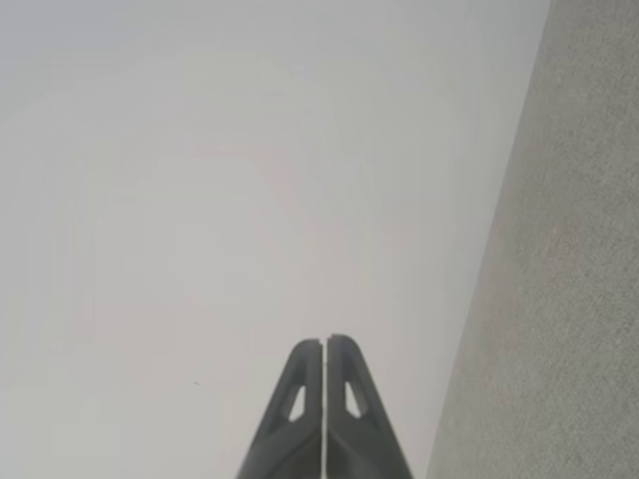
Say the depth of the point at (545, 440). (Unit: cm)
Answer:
I'd estimate 28.7 centimeters.
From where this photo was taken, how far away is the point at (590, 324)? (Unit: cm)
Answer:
Approximately 24.6 centimeters.
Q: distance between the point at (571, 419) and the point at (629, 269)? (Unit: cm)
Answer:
Around 8.9 centimeters, point to point.
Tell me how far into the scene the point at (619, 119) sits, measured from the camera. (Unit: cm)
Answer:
I'd say 23.6 centimeters.
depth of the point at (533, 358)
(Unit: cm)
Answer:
It's roughly 31.2 centimeters from the lens.
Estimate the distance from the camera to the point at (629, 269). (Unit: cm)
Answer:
Around 22.0 centimeters.
